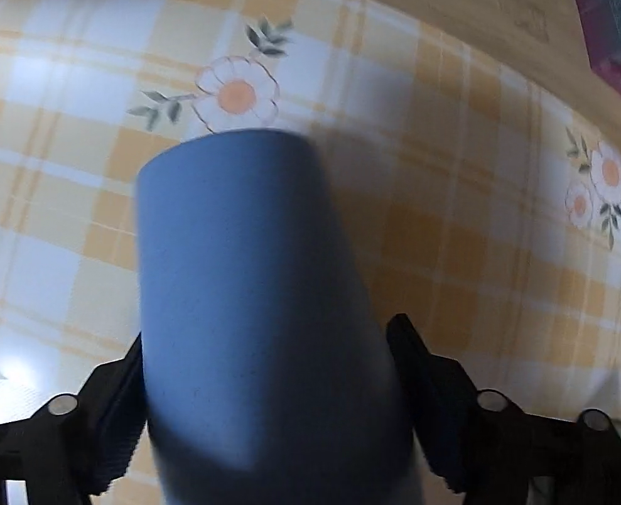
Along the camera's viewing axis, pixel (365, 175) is 0.14 meters out.
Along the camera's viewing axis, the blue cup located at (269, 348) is 0.08 meters out.
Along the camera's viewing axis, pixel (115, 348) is 0.12 meters out.
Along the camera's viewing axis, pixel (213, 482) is 0.07 meters out.
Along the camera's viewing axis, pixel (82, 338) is 0.12 meters out.
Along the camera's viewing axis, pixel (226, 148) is 0.09 meters out.
